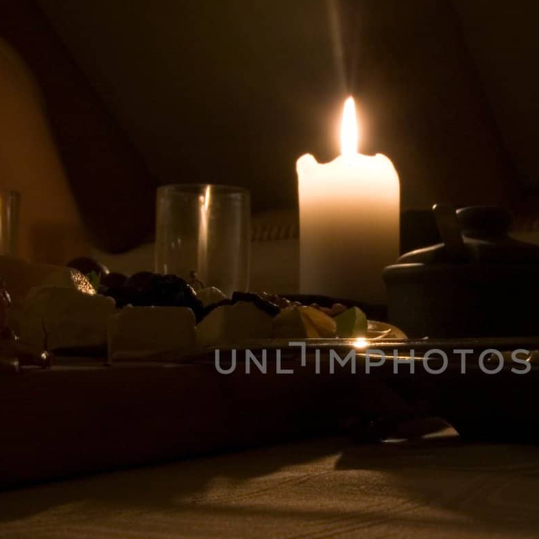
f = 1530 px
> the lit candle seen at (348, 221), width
2.5 inches
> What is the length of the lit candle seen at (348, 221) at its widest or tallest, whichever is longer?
5.0 inches
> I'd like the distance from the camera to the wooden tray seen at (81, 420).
23.8 inches
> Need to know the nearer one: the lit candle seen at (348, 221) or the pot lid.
the pot lid
